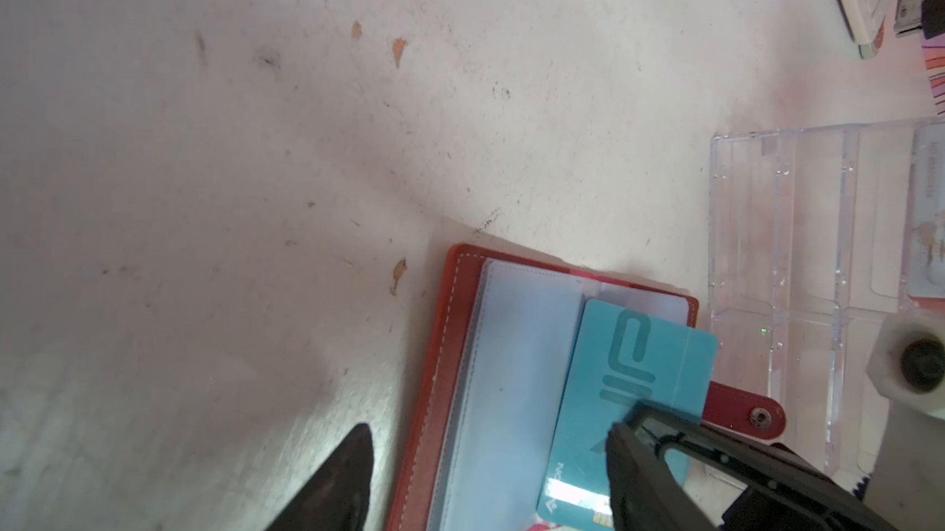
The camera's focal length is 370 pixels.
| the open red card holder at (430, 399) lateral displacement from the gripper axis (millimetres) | left: 19 |
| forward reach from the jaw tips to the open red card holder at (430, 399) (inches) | 1 |
